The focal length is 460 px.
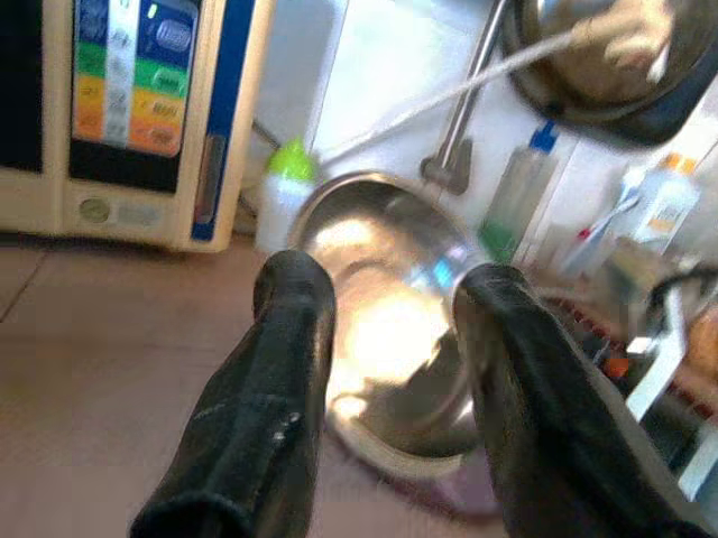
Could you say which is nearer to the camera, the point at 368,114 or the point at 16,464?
the point at 16,464

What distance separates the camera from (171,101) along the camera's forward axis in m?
0.310

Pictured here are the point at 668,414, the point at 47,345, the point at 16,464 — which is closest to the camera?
the point at 16,464

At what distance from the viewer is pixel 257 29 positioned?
31.1 cm

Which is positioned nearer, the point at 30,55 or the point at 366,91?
the point at 30,55

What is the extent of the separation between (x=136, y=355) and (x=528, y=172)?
0.510 m

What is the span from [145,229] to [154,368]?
4.85 inches

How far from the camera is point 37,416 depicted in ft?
0.714

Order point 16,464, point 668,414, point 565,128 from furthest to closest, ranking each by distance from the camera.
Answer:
point 565,128
point 668,414
point 16,464

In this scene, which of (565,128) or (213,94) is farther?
(565,128)

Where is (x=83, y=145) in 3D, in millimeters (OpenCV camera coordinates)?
(-190, -84, 303)

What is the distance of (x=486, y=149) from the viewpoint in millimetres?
614

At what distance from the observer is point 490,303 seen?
0.293ft

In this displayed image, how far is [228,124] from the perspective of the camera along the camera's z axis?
0.331m

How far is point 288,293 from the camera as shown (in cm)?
8.6

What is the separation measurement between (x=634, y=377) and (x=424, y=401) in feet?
0.398

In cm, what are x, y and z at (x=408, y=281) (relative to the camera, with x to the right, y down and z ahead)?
(2.8, 0.8, 28.2)

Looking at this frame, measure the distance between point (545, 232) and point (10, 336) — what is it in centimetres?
66.2

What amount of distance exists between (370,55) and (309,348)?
1.655 feet

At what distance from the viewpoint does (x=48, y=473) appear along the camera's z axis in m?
0.196

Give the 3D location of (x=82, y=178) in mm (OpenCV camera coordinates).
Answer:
(-196, -63, 311)

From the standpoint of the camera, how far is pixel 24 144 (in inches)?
11.46

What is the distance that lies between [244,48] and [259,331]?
0.298 m
